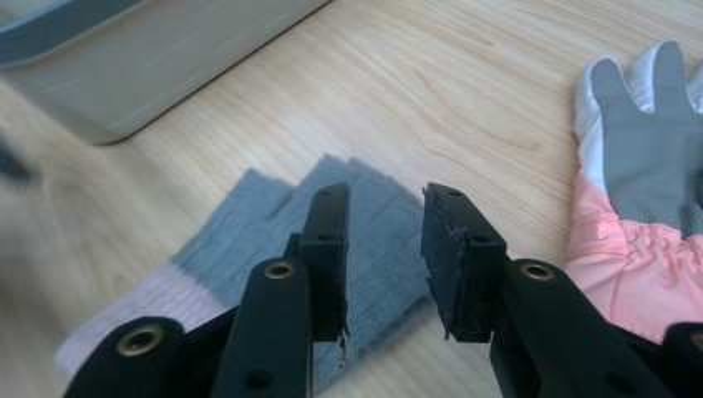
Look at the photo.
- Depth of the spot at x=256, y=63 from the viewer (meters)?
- It's roughly 0.269m from the lens.
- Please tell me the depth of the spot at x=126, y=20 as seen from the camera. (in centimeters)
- Depth: 19.2cm.
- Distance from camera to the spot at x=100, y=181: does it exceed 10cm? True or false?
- true
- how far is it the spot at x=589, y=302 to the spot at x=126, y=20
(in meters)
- Around 0.236m, point to point.
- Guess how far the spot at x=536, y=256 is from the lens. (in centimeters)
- 18.4cm, roughly.
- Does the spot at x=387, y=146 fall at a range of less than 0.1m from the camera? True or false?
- false
